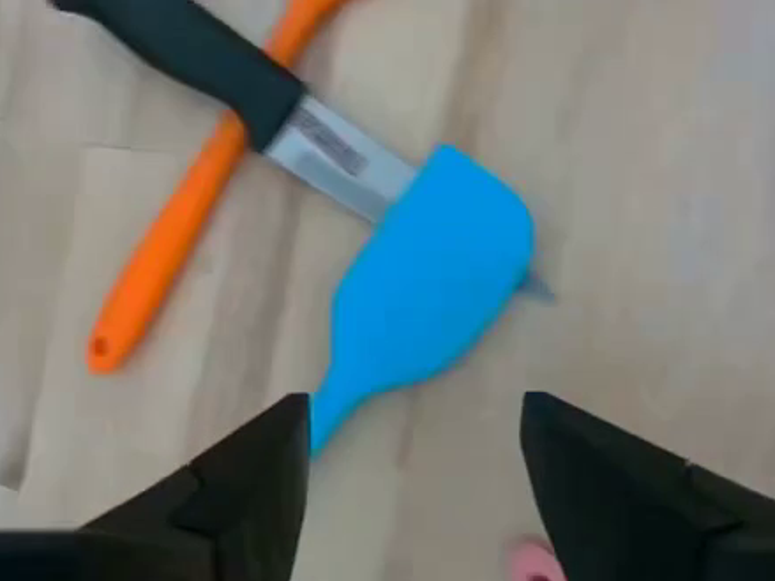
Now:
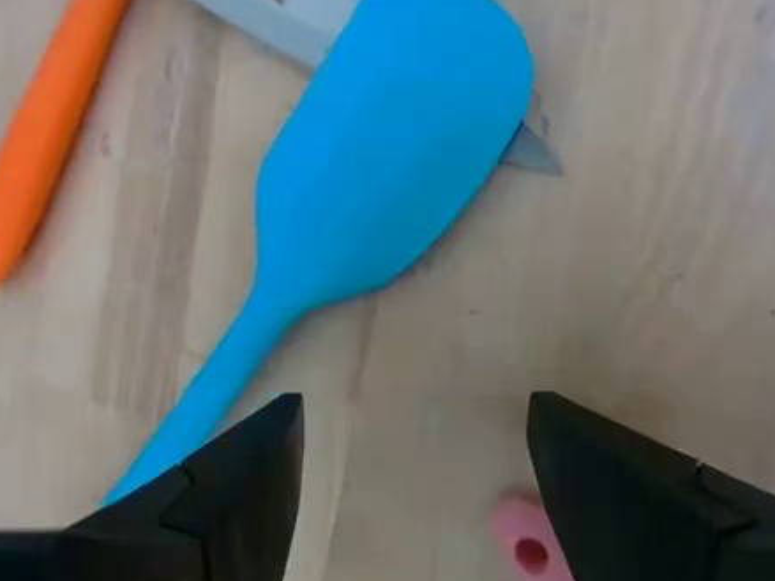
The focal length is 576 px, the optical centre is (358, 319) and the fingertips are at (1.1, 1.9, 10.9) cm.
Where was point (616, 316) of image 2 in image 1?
[599, 403]
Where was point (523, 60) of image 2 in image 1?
[525, 222]
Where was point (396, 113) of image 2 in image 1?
[440, 259]
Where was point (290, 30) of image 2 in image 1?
[360, 195]
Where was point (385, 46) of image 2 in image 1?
[432, 213]
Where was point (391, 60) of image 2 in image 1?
[436, 223]
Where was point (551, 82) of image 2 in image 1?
[546, 238]
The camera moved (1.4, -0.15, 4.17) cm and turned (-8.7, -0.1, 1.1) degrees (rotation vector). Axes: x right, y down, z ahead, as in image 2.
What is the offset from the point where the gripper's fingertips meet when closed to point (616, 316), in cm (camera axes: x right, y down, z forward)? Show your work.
In image 1: (599, 403)
Lens distortion: small
Without the rotation = (599, 403) rotated by (8.7, 0.1, -1.1) degrees = (599, 310)
Parallax in x = 599 − 616 = -17 px
Pixels from centre = 599 − 358 = 241 px
Depth = (focal length × move right − pixels from centre × move ahead) ÷ parallax = (576 × 1.4 − 241 × 4.17) ÷ (-17) = (806.4 − 1004.97) ÷ (-17) = -198.57 ÷ (-17) = 11.7 cm
Right of the camera = (x − centre x) × depth ÷ focal length = (616 − 358) × 11.7 ÷ 576 = 5.2 cm
Down from the camera = (y − centre y) × depth ÷ focal length = (316 − 319) × 11.7 ÷ 576 = -0.1 cm
Offset = (right, down, depth) − fingertips = (5.2, -0.1, 11.7) − (1.1, 1.9, 10.9) = (4.1, -2.0, 0.8) cm
Is that point where the fingertips would close? maybe
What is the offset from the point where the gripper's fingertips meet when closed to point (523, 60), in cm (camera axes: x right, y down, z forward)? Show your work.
In image 1: (525, 222)
Lens distortion: small
Without the rotation = (525, 222) rotated by (8.7, 0.1, -1.1) degrees = (530, 125)
Parallax in y = 125 − 60 = 65 px
Pixels from centre = 125 − 319 = -194 px
Depth = (focal length × move down − pixels from centre × move ahead) ÷ parallax = (576 × (-0.15) − (-194) × 4.17) ÷ 65 = (-86.4 − (-808.98)) ÷ 65 = 722.58 ÷ 65 = 11.1 cm
Right of the camera = (x − centre x) × depth ÷ focal length = (523 − 358) × 11.1 ÷ 576 = 3.2 cm
Down from the camera = (y − centre y) × depth ÷ focal length = (60 − 319) × 11.1 ÷ 576 = -5.0 cm
Offset = (right, down, depth) − fingertips = (3.2, -5.0, 11.1) − (1.1, 1.9, 10.9) = (2.1, -6.9, 0.2) cm
Is that point where the fingertips would close? no
